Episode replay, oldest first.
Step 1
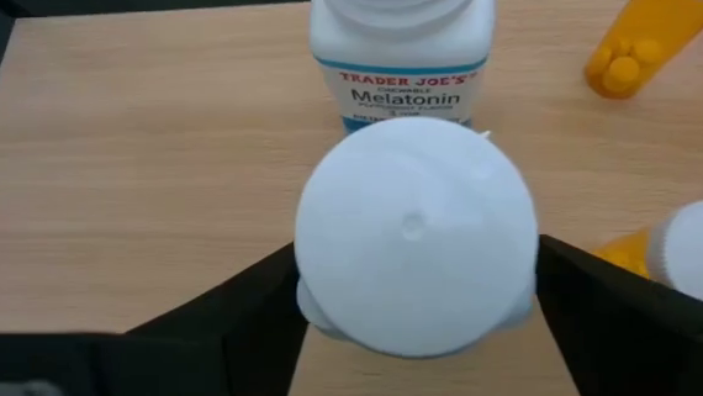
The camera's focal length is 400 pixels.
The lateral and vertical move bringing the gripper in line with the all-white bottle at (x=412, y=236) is 0in to the left and 1in up.
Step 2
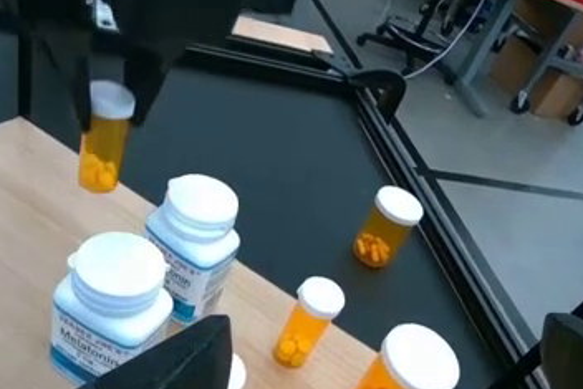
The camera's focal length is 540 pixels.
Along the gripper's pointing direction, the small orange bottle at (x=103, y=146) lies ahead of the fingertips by 8in.
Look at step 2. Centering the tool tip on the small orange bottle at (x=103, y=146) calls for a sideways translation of 6in to the left.
